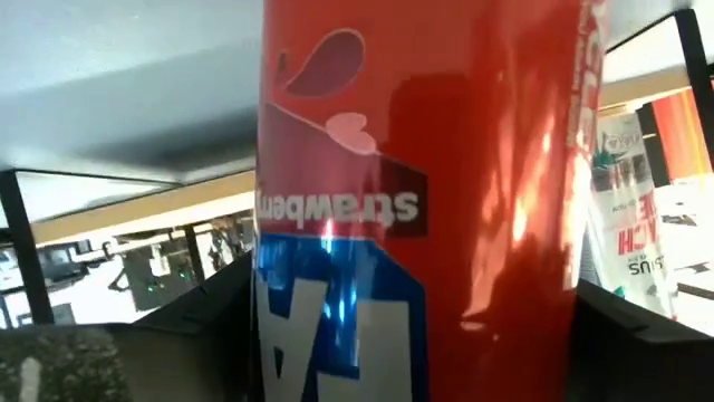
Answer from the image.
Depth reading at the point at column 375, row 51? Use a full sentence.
From the viewpoint of this photo, the point at column 375, row 51 is 5.4 centimetres away.
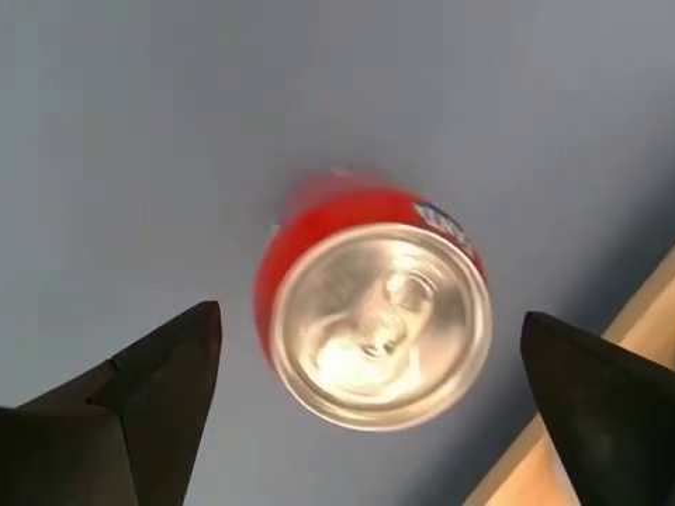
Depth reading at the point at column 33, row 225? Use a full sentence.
From the viewpoint of this photo, the point at column 33, row 225 is 21.8 centimetres away.
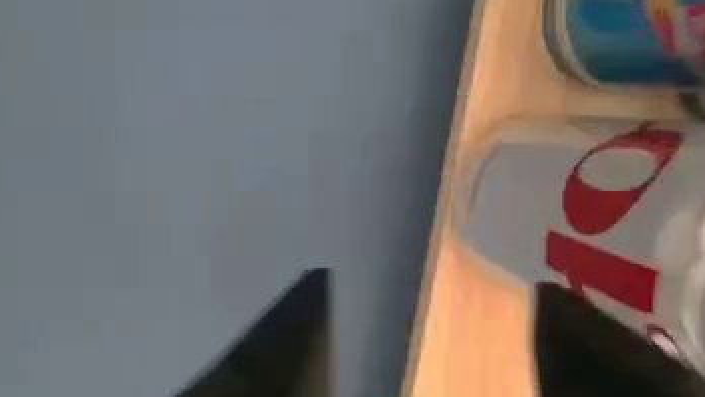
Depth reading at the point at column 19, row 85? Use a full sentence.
From the viewpoint of this photo, the point at column 19, row 85 is 25.0 centimetres away.
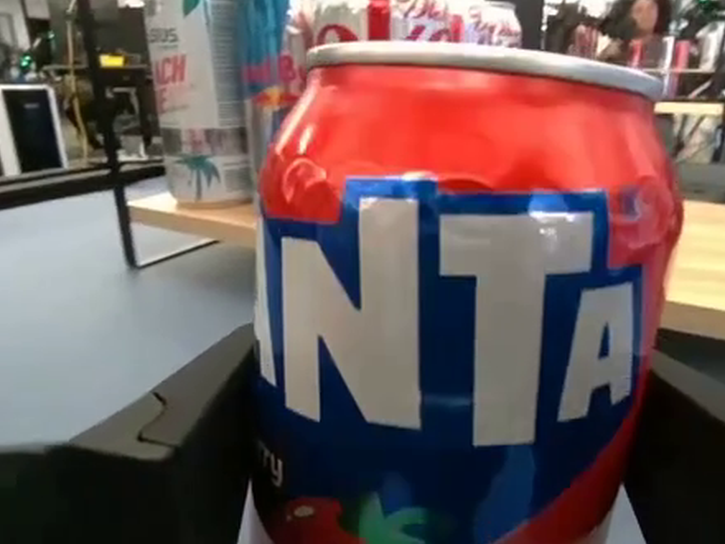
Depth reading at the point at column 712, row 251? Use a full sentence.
From the viewpoint of this photo, the point at column 712, row 251 is 24.3 centimetres away.
